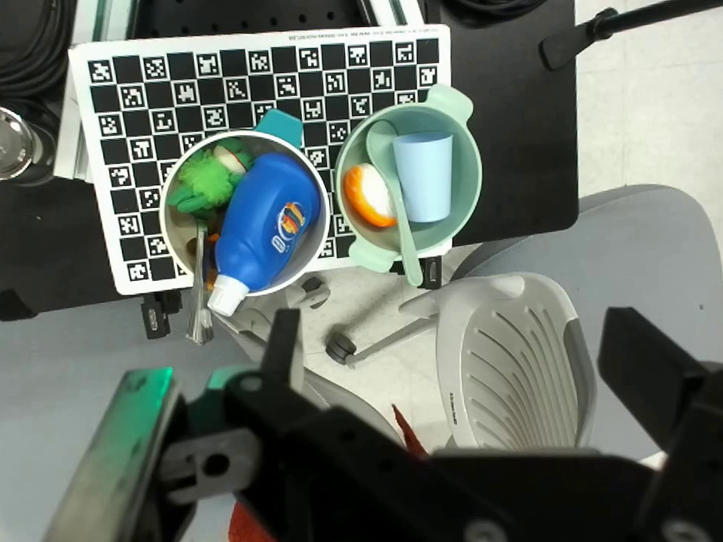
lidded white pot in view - No.
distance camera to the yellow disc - No yellow disc visible.
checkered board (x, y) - (131,159)
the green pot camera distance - 52.2 centimeters.
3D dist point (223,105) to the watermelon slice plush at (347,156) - No watermelon slice plush in this image.
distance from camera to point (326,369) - 141.7 centimeters.
